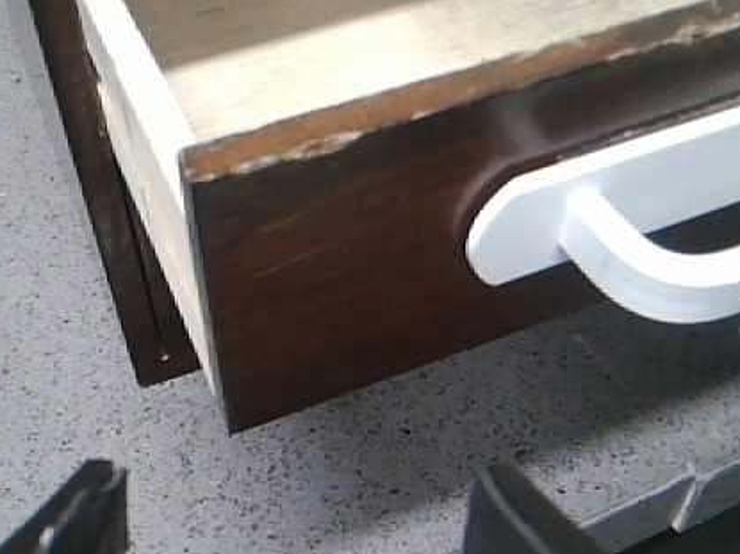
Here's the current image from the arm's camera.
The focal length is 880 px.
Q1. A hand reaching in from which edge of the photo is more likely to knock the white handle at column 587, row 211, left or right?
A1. Right.

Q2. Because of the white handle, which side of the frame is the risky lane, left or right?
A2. Right.

